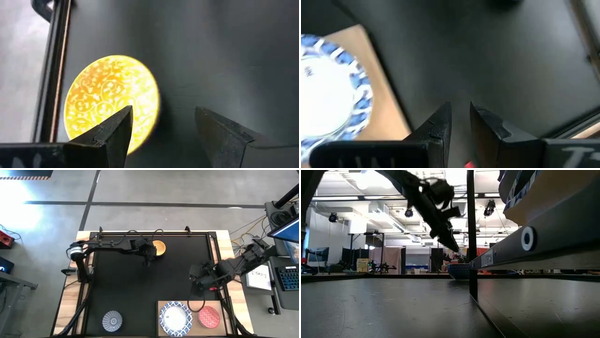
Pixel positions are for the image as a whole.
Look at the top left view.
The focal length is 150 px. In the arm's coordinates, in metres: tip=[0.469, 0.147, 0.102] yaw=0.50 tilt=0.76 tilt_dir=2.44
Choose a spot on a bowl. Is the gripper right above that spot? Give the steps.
Bowl: pixel (109, 98)
Spot straight below the gripper: (183, 124)
Gap right in the picture ≈ -0.099 m
Gap up in the picture ≈ 0.039 m
Picture right, in the arm's axes = (cos(yaw), sin(yaw)) = (cos(0.50), sin(0.50)) = (0.878, 0.479)
Picture up, in the arm's axes = (-sin(yaw), cos(yaw)) = (-0.479, 0.878)
Move = gap right * picture right + gap up * picture up = -0.099 * (0.878, 0.479) + 0.039 * (-0.479, 0.878) = (-0.106, -0.013) m
New position = tip + move = (0.469, 0.147) + (-0.106, -0.013) = (0.363, 0.134) m
Distance to move = sqrt((-0.106)^2 + (-0.013)^2) = 0.107 m
Lined up (within 0.02 m)? 0.107 >= 0.02, so no
